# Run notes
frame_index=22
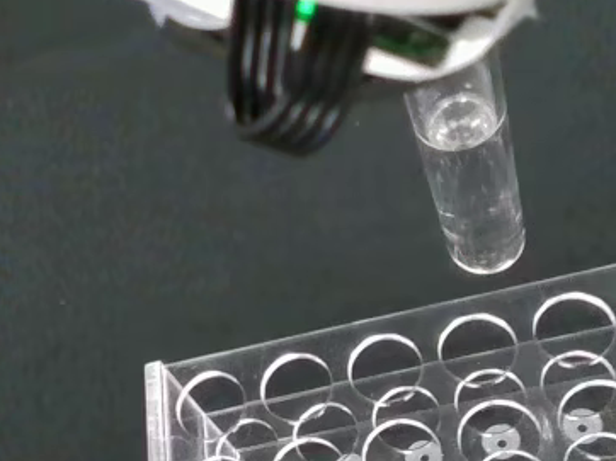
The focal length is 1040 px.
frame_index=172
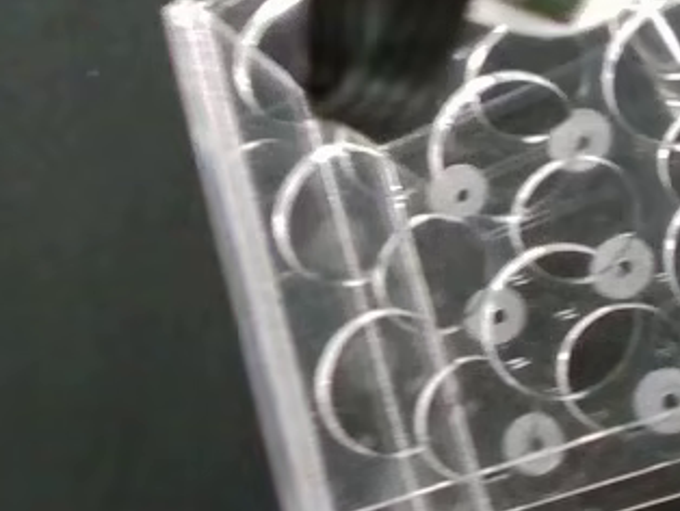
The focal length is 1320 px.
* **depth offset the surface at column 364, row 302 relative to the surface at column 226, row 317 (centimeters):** -5.8
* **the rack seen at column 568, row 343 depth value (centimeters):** 23.2
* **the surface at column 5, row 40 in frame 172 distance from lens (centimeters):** 30.7
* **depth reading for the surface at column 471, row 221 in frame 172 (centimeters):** 24.5
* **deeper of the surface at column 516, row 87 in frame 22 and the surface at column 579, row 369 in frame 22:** surface at column 516, row 87 in frame 22
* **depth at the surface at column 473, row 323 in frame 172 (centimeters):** 24.1
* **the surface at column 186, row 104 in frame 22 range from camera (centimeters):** 43.0
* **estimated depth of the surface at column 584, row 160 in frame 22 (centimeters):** 37.0
